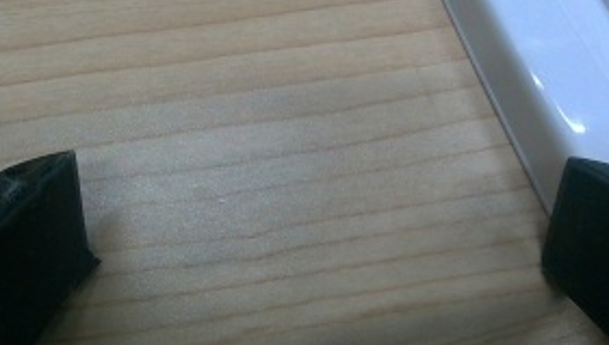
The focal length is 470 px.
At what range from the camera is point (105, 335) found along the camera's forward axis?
0.303 feet

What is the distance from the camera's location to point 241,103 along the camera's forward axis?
114 mm

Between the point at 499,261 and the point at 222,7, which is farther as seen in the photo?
the point at 222,7

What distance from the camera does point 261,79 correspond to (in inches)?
4.60

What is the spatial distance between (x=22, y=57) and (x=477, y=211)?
117mm

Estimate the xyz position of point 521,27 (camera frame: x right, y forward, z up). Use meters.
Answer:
(0.053, 0.118, 0.036)

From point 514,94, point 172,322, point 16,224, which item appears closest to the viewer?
point 16,224

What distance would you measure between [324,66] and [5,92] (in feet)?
0.261

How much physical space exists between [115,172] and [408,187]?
6.7 cm

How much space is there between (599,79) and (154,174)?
0.106 m

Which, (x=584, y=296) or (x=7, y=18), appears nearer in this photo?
(x=584, y=296)

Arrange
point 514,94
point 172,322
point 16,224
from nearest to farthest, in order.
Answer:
point 16,224 < point 172,322 < point 514,94

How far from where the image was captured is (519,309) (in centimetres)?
10.1

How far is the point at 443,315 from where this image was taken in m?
0.099

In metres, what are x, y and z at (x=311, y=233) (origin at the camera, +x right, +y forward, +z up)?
(0.001, 0.103, -0.013)

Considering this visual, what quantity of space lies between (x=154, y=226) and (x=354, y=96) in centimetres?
5.7

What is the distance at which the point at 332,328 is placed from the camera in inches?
3.79

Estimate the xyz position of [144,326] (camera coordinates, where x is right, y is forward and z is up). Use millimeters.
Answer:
(-32, 93, -31)

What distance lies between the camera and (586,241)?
82 mm

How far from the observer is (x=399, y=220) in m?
0.106

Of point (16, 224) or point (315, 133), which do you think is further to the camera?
point (315, 133)

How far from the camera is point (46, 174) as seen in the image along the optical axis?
0.073 m
